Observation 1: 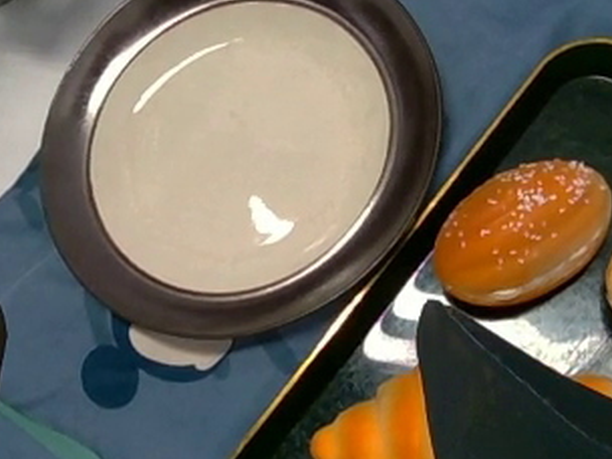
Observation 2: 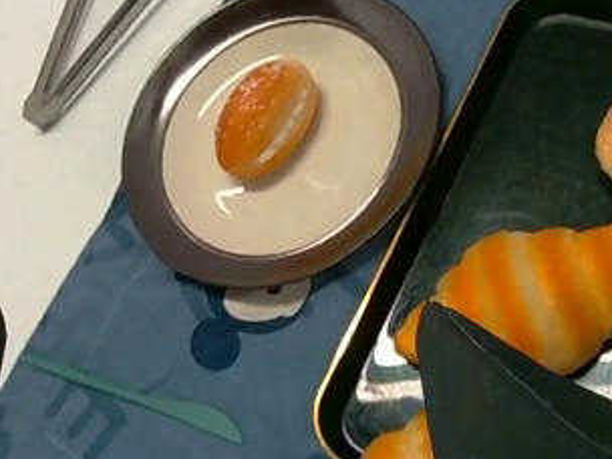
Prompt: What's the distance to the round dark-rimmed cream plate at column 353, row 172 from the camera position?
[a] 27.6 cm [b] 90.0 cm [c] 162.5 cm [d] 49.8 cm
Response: d

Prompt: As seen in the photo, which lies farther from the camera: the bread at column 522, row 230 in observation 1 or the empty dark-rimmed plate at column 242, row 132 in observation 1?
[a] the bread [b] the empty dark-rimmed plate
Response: b

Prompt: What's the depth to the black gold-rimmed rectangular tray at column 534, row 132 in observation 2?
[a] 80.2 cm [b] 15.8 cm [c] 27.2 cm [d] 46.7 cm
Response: d

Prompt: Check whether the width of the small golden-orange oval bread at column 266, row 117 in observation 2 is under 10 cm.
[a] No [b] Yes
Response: b

